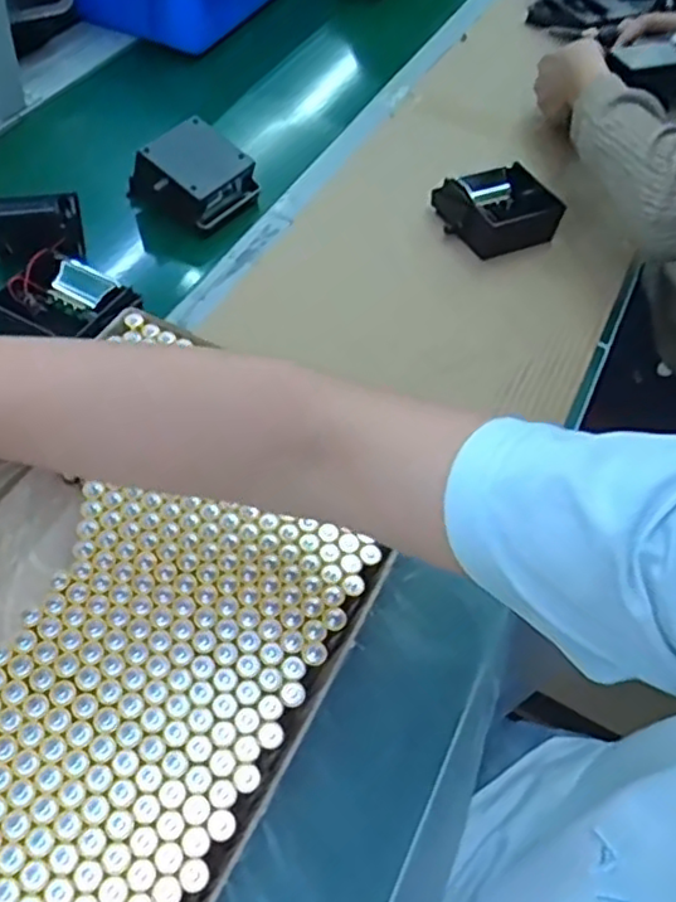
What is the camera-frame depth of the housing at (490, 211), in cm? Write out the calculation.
Edges: (444, 230), (559, 198)
Physical span across the line of sight ≈ 11.1 cm
Span in the image = sqrt((559 - 444)^2 + (230 - 198)^2) = 119 px
Focal length ≈ 760 px
Depth = focal length * physical span / span in the image = 760 * 11.1 / 119 = 70.9 cm
